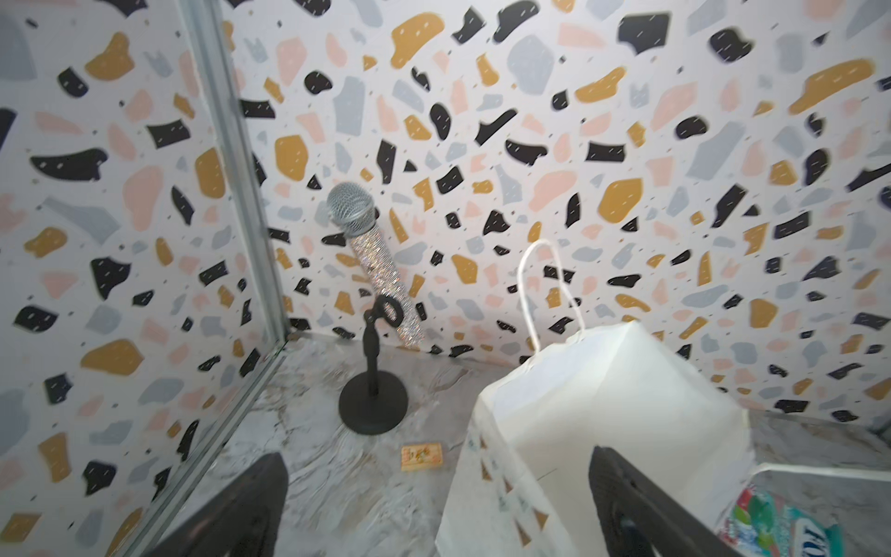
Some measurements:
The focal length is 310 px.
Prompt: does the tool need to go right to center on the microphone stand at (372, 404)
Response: No.

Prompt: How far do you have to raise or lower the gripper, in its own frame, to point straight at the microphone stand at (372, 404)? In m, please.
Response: Down by 0.291m.

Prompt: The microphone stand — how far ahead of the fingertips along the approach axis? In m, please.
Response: 0.319m.

